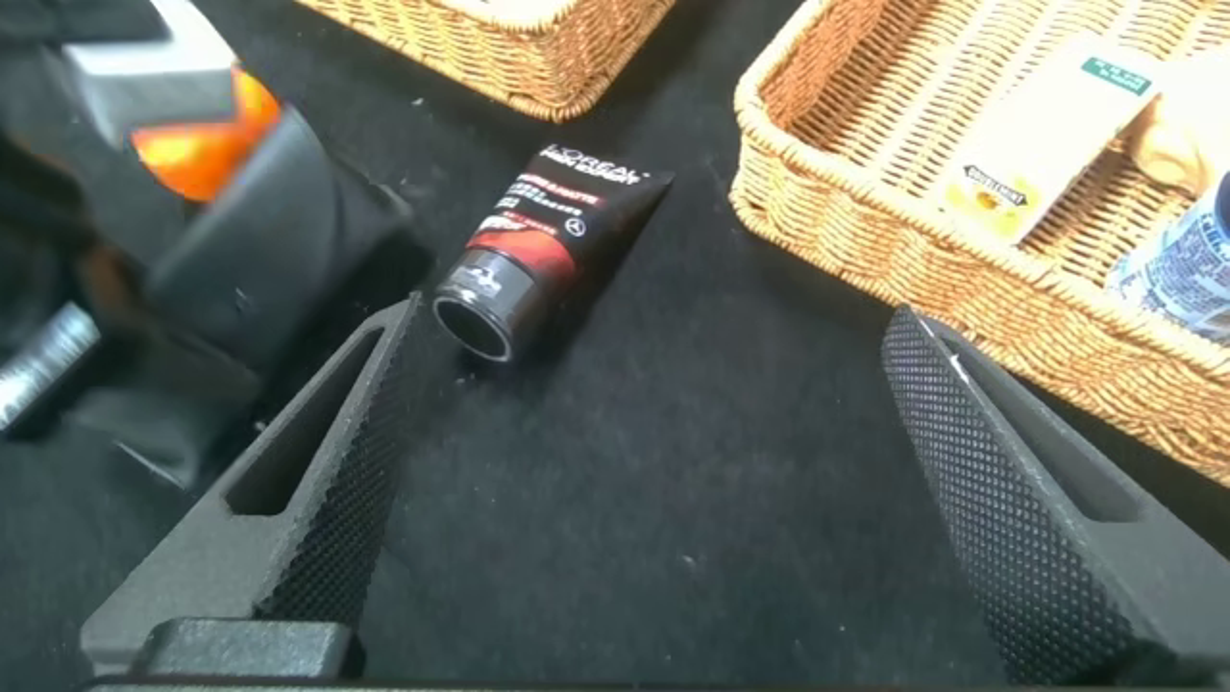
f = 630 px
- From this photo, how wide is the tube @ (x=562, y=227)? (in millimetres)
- 53 mm.
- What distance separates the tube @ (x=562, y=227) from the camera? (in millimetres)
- 283 mm.
